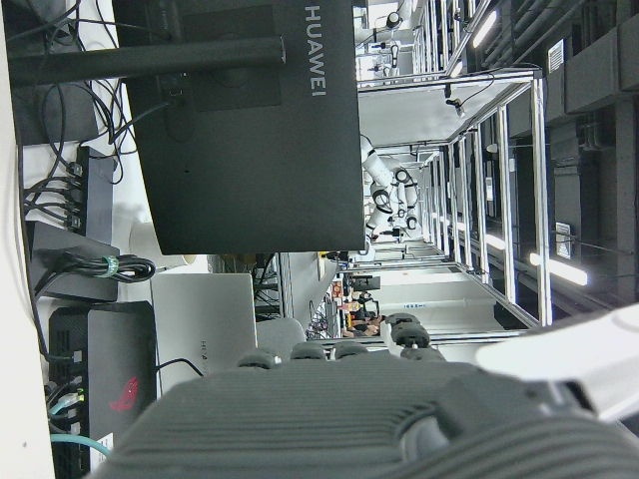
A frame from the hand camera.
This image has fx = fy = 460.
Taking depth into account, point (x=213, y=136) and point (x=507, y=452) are 668 mm apart.
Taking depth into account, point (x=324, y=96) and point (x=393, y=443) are 603 mm apart.
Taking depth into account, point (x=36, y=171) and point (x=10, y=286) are 205 mm apart.
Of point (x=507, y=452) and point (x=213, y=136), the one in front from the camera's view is point (x=507, y=452).
